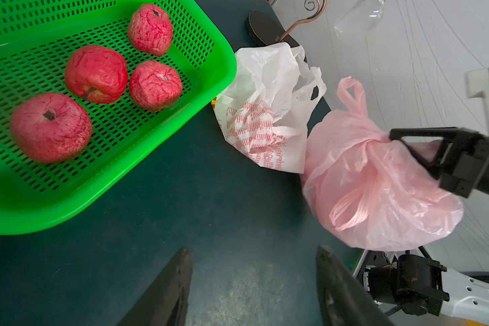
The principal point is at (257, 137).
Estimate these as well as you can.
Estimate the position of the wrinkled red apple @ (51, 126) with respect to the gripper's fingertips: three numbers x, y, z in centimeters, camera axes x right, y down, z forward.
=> -21.6, -5.8, 14.3
